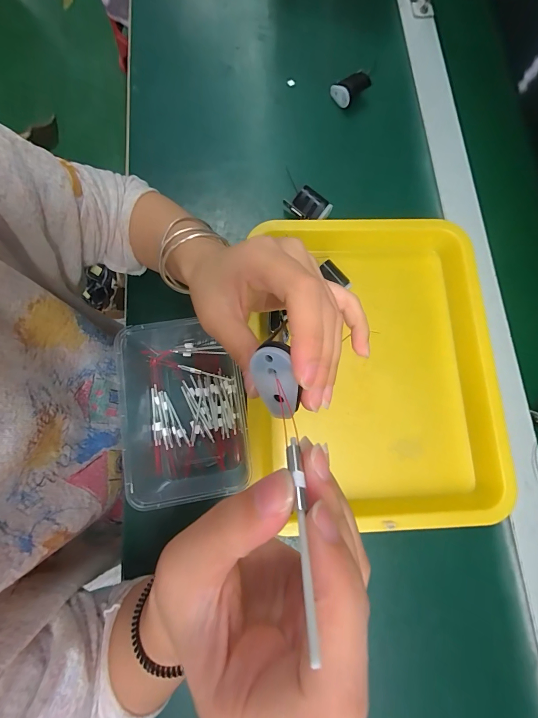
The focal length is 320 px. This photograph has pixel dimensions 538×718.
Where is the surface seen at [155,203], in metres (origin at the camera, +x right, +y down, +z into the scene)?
(-0.103, -0.141, 0.296)

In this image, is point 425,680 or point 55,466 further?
point 425,680

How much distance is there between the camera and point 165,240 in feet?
0.816

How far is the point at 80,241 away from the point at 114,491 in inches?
9.18

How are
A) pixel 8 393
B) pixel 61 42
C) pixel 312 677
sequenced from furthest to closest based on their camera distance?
pixel 61 42, pixel 8 393, pixel 312 677

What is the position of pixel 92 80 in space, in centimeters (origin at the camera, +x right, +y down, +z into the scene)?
(-81.7, -129.3, 153.7)

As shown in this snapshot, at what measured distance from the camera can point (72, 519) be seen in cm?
25.3

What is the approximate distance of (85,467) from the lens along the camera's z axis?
291mm

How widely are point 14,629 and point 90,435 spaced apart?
0.150 m

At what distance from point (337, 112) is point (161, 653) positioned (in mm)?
589

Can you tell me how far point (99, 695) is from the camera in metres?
0.211

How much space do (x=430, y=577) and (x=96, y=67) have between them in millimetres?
2195

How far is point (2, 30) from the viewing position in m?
1.442

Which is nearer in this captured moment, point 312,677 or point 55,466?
point 312,677

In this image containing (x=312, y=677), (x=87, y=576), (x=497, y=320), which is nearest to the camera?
(x=312, y=677)

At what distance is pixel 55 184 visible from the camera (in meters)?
0.252

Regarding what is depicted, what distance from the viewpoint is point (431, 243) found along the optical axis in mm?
367

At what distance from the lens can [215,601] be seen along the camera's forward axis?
10.4 centimetres

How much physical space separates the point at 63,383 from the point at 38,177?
15.9cm

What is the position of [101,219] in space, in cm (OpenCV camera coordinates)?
(-14.5, -12.1, 28.5)

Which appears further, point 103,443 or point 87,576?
point 103,443

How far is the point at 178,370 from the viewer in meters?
0.354

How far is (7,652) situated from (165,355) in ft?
0.793
